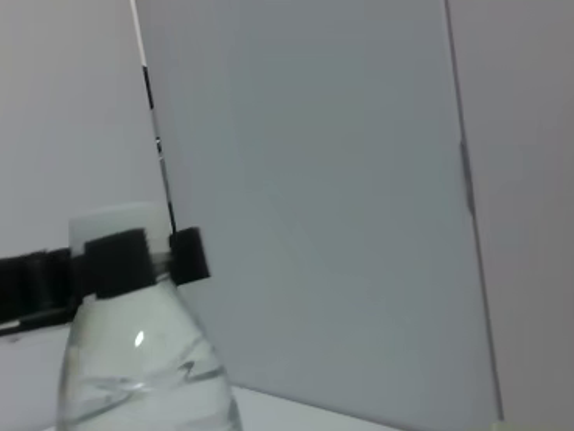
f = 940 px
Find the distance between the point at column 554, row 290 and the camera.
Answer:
57.6 cm.
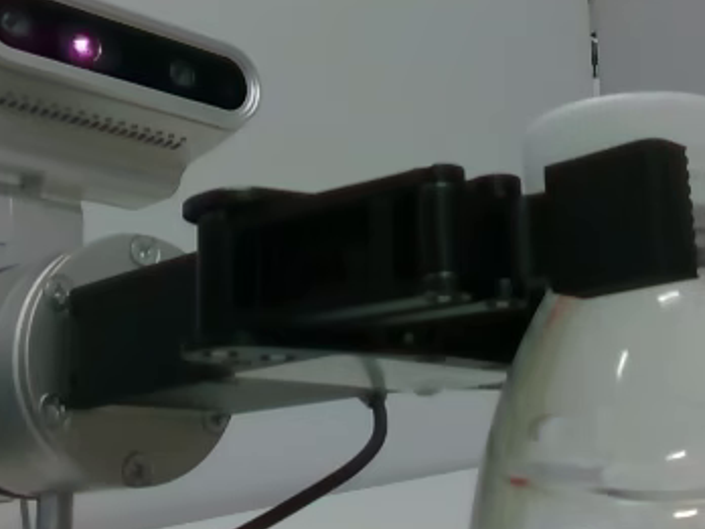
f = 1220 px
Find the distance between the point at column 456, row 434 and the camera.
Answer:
84.4 cm.
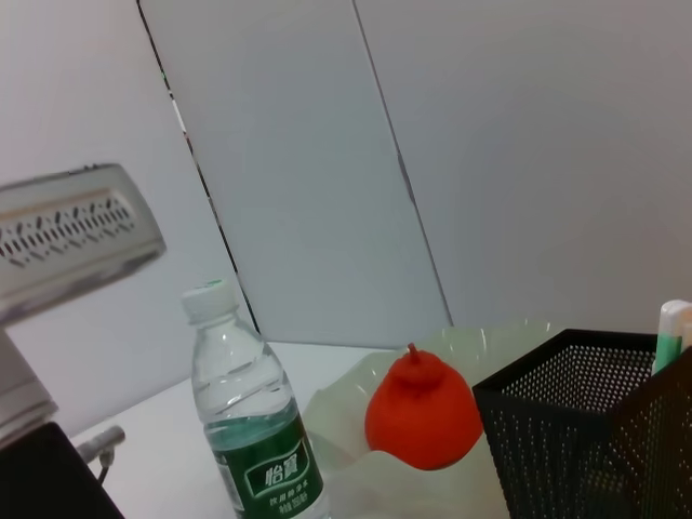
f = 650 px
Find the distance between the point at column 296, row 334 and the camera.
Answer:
90.7 cm.
